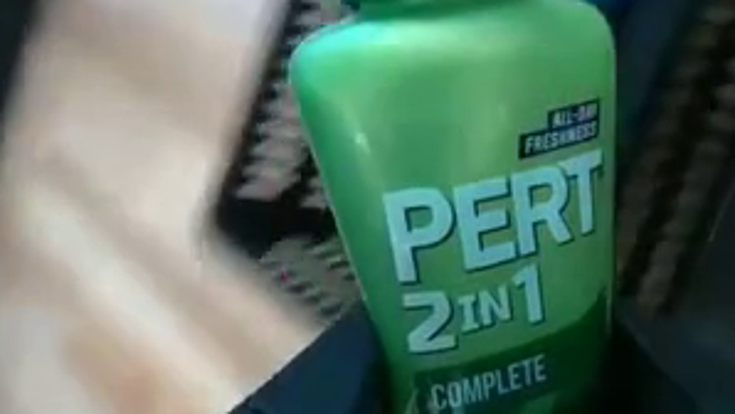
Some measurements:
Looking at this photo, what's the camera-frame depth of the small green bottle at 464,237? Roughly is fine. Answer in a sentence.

The small green bottle at 464,237 appears at a camera distance of 8 cm.

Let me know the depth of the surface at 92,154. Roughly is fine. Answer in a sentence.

Seen from the camera, the surface at 92,154 lies at a depth of 41 cm.

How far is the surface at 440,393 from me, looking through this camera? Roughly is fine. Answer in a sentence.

Seen from the camera, the surface at 440,393 lies at a depth of 9 cm.

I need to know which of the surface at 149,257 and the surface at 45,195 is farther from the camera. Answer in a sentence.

Between the surface at 149,257 and the surface at 45,195, the greater distance from the camera belongs to the surface at 45,195.

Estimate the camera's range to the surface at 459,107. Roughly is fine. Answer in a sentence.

From where the picture was taken, the surface at 459,107 is about 8 cm away.

